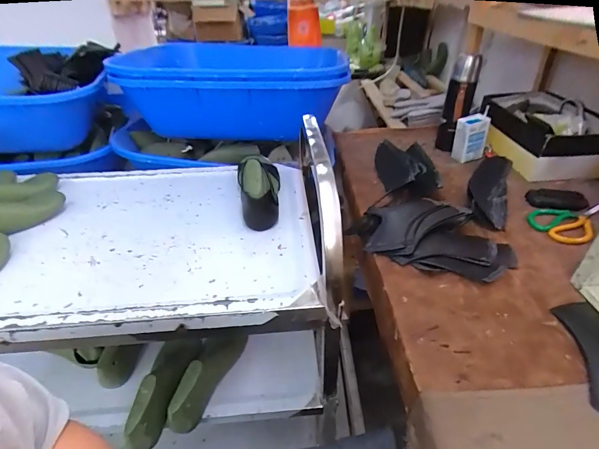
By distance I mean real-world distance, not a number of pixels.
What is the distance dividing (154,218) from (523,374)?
63.8 cm

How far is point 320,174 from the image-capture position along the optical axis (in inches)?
19.27

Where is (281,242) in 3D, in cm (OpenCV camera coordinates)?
(-3.1, 3.0, 58.5)

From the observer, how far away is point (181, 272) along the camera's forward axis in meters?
0.541

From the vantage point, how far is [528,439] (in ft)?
1.193

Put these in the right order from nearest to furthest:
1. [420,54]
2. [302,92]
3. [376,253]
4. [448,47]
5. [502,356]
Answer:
[502,356] < [376,253] < [302,92] < [448,47] < [420,54]

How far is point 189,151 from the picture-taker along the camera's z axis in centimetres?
96.7

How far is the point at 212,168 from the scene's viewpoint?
31.75 inches

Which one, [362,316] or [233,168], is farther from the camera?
[362,316]

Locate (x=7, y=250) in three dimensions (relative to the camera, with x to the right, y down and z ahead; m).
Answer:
(-0.485, 0.043, 0.573)

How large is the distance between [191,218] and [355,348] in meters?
0.803

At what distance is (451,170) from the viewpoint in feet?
2.807

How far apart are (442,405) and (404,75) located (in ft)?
4.993

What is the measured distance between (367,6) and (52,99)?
4.077 ft

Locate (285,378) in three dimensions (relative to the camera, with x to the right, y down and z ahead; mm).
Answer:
(-28, 304, 681)

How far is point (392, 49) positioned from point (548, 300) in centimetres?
130.9

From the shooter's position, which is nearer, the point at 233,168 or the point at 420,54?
the point at 233,168

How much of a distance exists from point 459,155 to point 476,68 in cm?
20.5

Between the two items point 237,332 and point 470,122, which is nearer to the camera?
point 237,332

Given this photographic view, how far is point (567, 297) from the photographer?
519 mm

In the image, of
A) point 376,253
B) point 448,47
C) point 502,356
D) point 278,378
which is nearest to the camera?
point 502,356

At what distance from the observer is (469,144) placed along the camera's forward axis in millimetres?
845

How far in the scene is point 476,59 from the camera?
801mm
